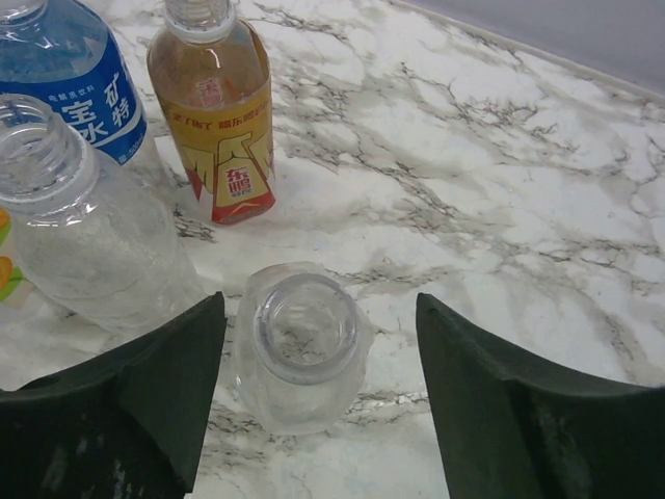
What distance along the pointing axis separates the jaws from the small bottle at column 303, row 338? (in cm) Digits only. 6.9
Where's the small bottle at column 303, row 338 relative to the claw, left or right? left
